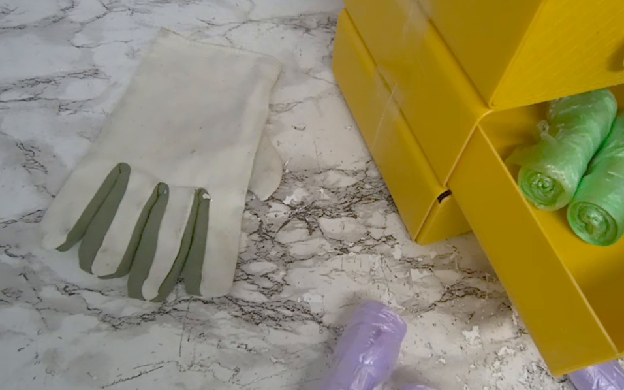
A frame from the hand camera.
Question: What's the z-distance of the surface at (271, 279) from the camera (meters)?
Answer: 0.342 m.

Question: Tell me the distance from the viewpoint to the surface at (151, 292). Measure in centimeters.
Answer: 32.1 cm.

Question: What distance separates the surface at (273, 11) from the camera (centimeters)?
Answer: 52.1 cm.

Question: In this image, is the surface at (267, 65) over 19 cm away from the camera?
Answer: Yes.

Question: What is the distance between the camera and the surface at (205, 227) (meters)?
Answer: 0.349 m.

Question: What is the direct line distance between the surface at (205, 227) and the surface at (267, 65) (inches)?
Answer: 7.3 in.

